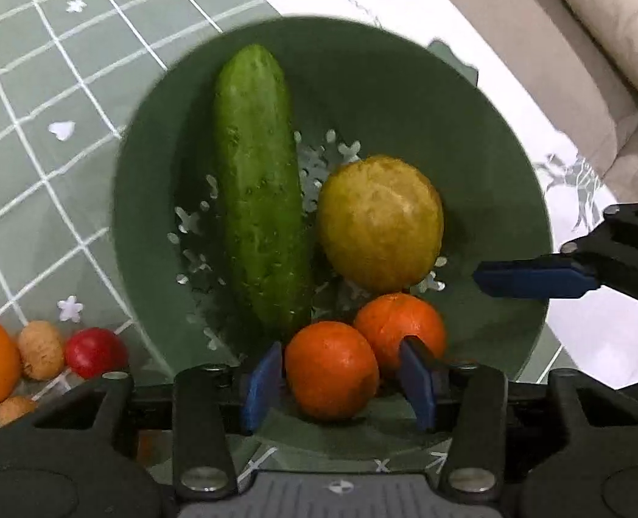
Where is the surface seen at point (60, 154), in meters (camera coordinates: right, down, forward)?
(-0.147, -0.057, 0.222)

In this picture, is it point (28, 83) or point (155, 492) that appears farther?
point (28, 83)

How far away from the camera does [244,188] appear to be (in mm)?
185

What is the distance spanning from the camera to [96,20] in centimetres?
25.1

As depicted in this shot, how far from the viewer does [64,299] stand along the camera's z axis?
20.4cm

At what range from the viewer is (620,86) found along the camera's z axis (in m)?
0.405

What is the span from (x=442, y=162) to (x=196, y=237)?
13.9 centimetres

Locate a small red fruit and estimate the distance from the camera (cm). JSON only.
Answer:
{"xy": [94, 350], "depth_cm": 18.2}

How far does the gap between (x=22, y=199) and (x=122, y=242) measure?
0.116 m

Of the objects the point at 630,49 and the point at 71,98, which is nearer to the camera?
the point at 71,98

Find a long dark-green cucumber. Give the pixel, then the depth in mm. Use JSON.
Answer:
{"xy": [262, 198], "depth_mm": 186}

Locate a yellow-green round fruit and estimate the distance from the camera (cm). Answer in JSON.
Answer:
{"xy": [380, 223], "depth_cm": 20.1}

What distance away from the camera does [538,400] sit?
89 mm

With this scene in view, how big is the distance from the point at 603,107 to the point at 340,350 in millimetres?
406

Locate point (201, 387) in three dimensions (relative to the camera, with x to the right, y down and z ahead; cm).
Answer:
(-2.5, 2.8, 9.3)

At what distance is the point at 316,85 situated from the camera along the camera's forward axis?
9.10 inches

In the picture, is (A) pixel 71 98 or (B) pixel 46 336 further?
(A) pixel 71 98

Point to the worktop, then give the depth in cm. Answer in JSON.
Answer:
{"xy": [3, 46], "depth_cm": 22.7}

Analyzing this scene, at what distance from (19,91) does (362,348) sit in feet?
0.822

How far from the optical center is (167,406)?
0.094 metres

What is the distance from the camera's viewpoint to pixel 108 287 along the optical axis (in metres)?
0.212
